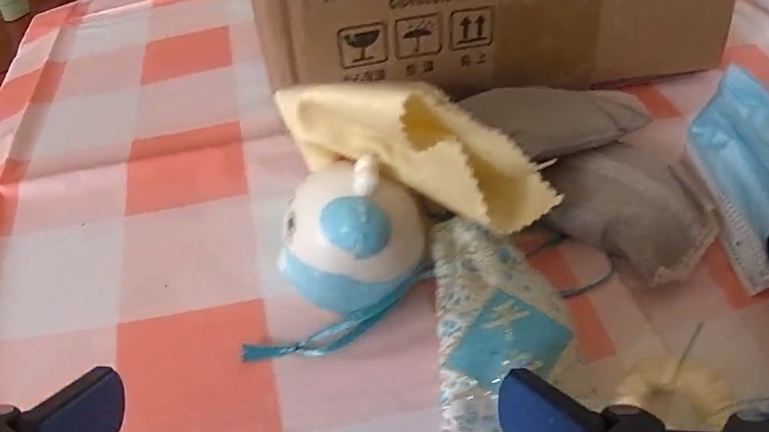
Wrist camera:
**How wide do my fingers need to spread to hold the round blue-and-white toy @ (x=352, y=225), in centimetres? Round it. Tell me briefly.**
For the round blue-and-white toy @ (x=352, y=225), the width is 5 centimetres.

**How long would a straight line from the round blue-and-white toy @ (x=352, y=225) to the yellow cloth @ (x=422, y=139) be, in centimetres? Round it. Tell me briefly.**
Going straight from the round blue-and-white toy @ (x=352, y=225) to the yellow cloth @ (x=422, y=139) covers 3 centimetres.

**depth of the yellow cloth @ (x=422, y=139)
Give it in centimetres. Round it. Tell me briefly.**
From the lens, the yellow cloth @ (x=422, y=139) is about 15 centimetres away.

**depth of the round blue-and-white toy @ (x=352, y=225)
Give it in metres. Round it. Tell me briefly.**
The distance from the camera to the round blue-and-white toy @ (x=352, y=225) is 0.17 metres.

